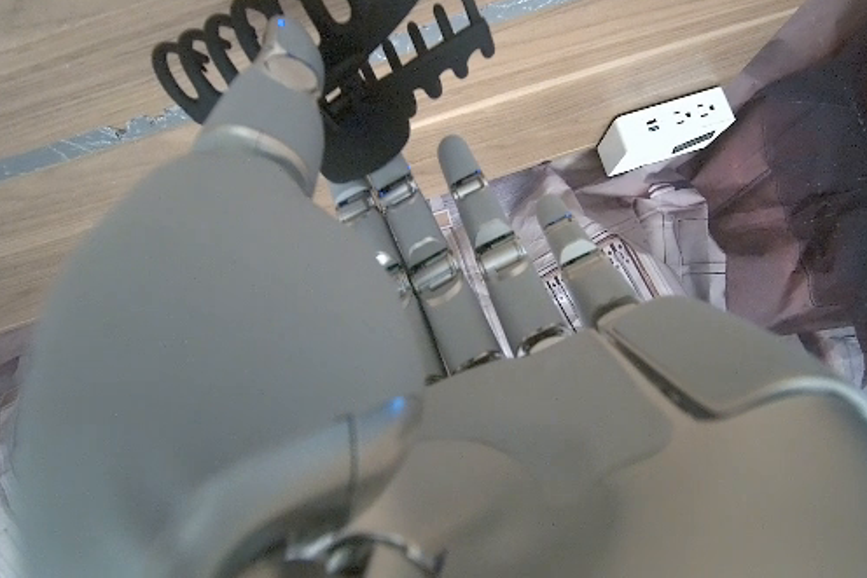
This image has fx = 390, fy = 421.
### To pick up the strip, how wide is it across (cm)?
~6.8 centimetres.

